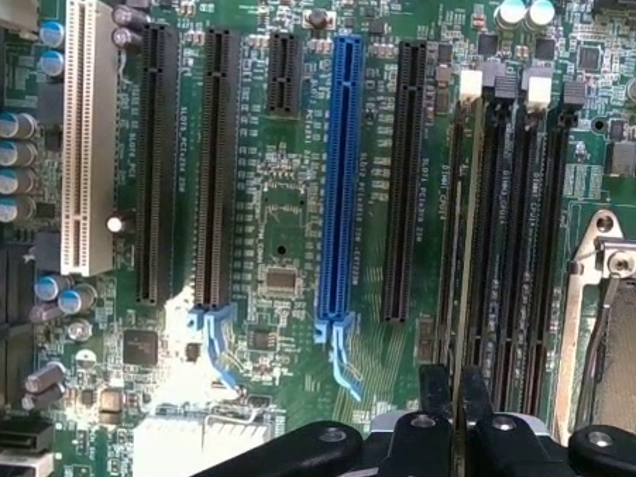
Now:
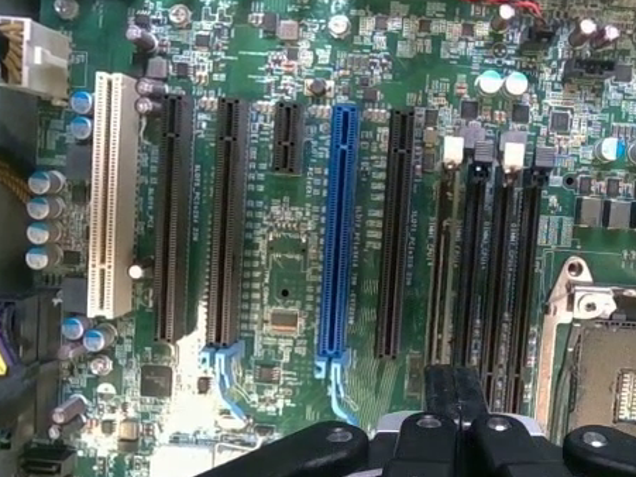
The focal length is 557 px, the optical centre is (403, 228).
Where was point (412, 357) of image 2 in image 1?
[422, 322]
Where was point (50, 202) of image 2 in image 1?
[19, 147]
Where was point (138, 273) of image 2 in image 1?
[118, 225]
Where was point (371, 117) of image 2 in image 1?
[377, 53]
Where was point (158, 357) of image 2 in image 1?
[142, 321]
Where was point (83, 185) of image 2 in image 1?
[57, 129]
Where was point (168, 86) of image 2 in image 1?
[150, 17]
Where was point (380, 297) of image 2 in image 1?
[387, 254]
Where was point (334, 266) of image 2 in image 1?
[336, 220]
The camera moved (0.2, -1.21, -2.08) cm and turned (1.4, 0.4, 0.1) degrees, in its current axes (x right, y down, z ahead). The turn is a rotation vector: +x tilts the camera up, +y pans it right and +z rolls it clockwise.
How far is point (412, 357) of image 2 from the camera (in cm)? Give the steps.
Match in image 1: (422, 322)
Lens distortion: small
With the camera's turn undone = (422, 322) rotated by (-1.4, -0.4, -0.1) degrees = (418, 336)
Parallax in y = 336 - 357 = -21 px
Pixels from centre = 336 - 228 = 108 px
Depth = (focal length * move down - pixels from centre * move ahead) / parallax = (557 * (-1.21) - 108 * (-2.08)) / (-21) = (-673.97 - (-224.64)) / (-21) = -449.33 / (-21) = 21.4 cm
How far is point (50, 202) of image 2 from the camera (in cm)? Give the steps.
Match in image 1: (19, 147)
Lens distortion: small
With the camera's turn undone = (19, 147) rotated by (-1.4, -0.4, -0.1) degrees = (14, 161)
Parallax in y = 161 - 202 = -41 px
Pixels from centre = 161 - 228 = -67 px
Depth = (focal length * move down - pixels from centre * move ahead) / parallax = (557 * (-1.21) - (-67) * (-2.08)) / (-41) = (-673.97 - 139.36) / (-41) = -813.33 / (-41) = 19.8 cm
